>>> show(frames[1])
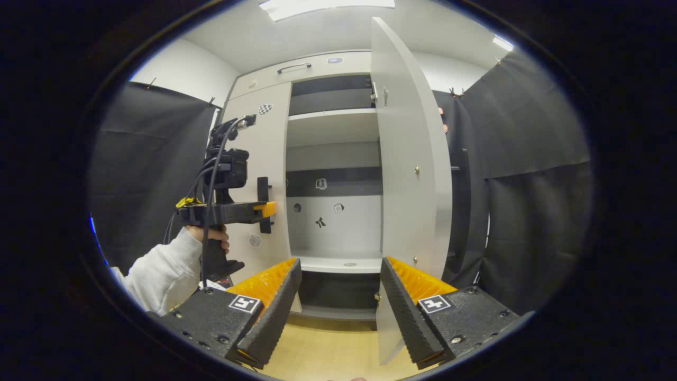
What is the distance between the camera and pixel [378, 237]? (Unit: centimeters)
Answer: 63
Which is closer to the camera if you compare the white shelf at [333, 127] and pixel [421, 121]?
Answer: pixel [421, 121]
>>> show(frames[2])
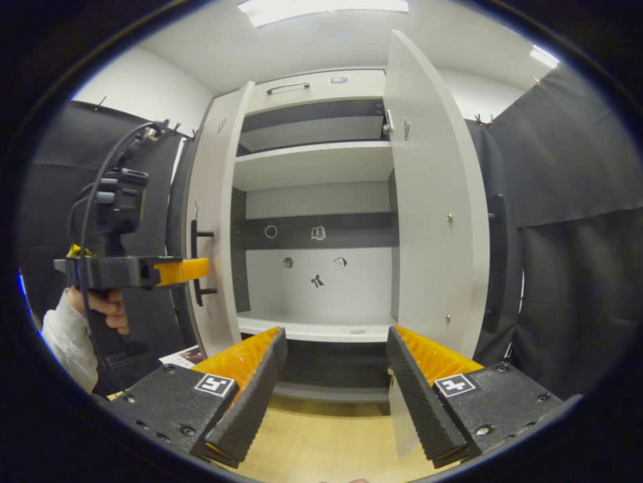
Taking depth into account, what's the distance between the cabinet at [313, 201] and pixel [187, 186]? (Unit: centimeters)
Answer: 39
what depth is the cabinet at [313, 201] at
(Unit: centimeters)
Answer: 68
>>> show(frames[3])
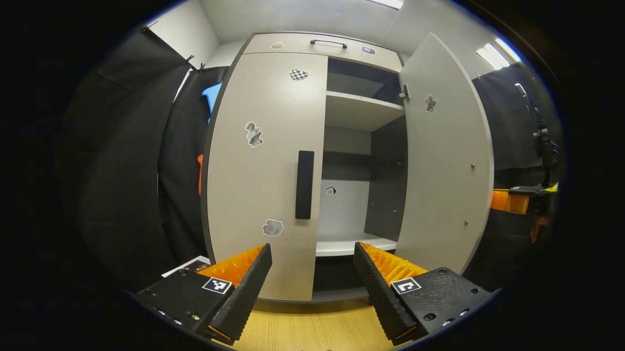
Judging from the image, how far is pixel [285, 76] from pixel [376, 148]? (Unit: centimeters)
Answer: 44
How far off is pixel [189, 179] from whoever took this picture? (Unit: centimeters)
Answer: 66
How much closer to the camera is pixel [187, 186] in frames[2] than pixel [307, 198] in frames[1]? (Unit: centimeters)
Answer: 25
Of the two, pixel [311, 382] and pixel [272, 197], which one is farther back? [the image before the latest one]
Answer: pixel [272, 197]
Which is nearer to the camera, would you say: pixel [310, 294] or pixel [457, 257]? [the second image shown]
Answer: pixel [457, 257]
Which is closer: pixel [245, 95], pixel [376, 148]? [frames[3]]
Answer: pixel [245, 95]
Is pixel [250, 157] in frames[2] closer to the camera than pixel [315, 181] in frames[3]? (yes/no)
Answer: no
